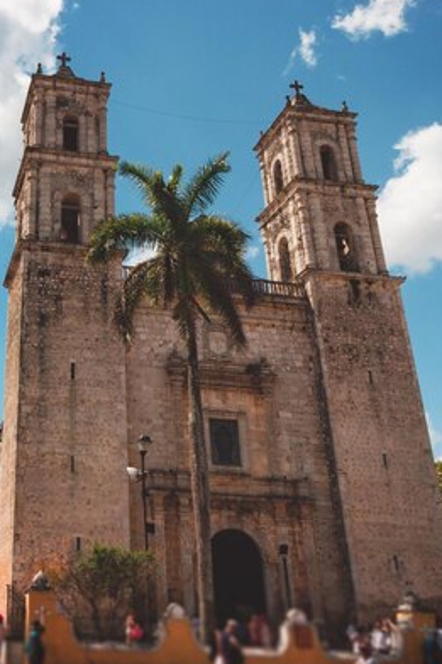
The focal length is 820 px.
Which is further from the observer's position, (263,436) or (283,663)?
(263,436)

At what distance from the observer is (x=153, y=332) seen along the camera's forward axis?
103 feet

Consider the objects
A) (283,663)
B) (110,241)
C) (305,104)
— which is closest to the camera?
(283,663)

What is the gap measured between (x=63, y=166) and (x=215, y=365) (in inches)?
395

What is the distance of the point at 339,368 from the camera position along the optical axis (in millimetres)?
31941

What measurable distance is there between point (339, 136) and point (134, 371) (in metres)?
14.7

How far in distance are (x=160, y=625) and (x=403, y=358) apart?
30081 millimetres

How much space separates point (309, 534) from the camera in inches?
1150

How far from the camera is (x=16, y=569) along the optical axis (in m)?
25.8

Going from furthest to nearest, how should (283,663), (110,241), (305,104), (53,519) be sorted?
(305,104), (53,519), (110,241), (283,663)

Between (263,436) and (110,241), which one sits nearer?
(110,241)

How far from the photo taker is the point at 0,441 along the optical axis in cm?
3218

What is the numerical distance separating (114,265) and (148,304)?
2699 mm

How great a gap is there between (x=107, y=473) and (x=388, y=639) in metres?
23.9

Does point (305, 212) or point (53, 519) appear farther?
point (305, 212)

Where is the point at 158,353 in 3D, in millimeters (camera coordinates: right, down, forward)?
(-2364, 787, 31012)

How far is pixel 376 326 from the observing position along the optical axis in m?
33.6

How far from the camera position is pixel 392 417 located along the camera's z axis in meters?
31.6

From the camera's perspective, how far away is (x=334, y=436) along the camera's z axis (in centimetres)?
3035

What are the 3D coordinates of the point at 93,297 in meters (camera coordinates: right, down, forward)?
(-4.71, -1.30, 30.40)

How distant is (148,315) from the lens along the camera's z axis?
31.2 metres

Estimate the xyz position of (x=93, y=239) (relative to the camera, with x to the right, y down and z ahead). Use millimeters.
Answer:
(-2047, -1491, 13172)

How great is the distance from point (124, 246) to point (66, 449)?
53.1ft
